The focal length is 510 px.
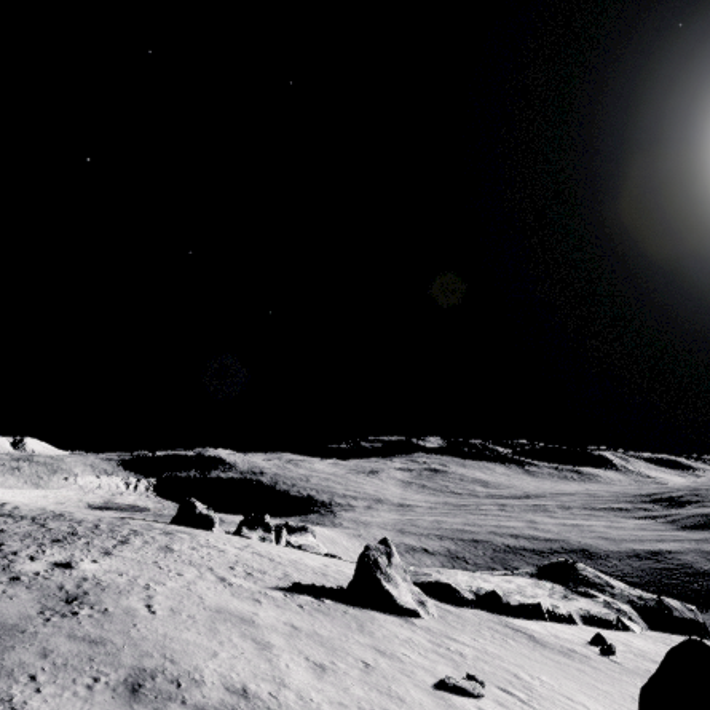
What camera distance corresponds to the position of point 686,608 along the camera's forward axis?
38.3 m

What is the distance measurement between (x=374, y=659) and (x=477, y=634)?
8552 mm

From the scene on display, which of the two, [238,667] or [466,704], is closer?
[238,667]

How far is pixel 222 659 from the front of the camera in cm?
1166

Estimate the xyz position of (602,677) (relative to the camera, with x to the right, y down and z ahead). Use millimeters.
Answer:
(8735, 11420, 18737)

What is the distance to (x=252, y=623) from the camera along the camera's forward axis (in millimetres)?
14634

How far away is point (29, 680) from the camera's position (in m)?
9.55

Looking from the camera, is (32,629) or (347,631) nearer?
(32,629)

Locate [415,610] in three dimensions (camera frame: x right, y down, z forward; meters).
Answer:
(2.39, 10.15, 20.83)

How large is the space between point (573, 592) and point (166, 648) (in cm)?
3366

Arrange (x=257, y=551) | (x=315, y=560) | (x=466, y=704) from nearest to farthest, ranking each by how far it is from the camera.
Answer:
(x=466, y=704)
(x=257, y=551)
(x=315, y=560)

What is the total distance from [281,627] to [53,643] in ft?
19.1

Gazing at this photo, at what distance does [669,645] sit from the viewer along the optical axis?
96.3 feet

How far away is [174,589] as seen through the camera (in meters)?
16.7

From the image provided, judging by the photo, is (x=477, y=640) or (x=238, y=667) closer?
(x=238, y=667)

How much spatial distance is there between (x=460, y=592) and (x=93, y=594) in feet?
61.7

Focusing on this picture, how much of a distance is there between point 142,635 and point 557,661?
15.2m

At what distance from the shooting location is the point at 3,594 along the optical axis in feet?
47.9

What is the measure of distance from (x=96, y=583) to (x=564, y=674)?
15593 mm

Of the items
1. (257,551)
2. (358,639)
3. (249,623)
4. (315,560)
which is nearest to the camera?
(249,623)

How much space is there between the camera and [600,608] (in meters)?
34.3

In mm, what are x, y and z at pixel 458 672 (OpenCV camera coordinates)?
(2871, 8838, 14689)

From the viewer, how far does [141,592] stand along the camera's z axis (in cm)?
1566
